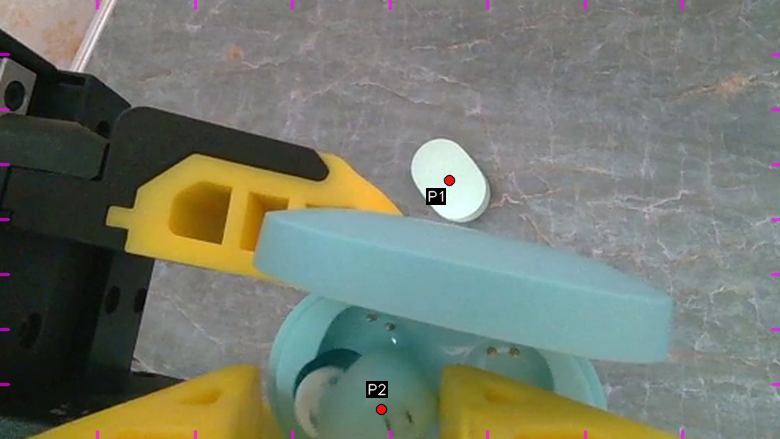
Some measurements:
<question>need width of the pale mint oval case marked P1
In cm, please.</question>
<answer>About 4.0 cm, judging by the image.</answer>
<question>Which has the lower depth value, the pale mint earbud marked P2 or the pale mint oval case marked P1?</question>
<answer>The pale mint earbud is closest.</answer>
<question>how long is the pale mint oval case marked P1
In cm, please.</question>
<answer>I'd guess 6.2 cm.</answer>
